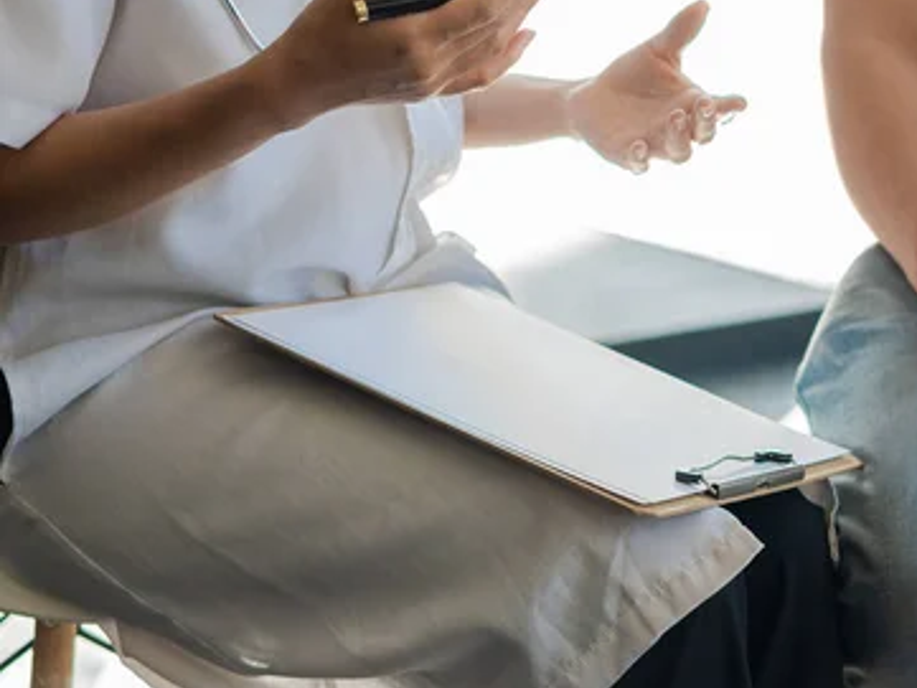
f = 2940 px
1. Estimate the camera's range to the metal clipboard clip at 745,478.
About 4.1 feet.
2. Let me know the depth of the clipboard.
About 4.4 feet.
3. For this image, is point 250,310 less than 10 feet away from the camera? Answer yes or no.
Yes.
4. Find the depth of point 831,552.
About 4.5 feet.
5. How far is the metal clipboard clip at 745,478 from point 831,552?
About 0.4 feet.
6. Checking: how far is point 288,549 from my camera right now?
About 4.3 feet.
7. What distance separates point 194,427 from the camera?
About 4.4 feet.
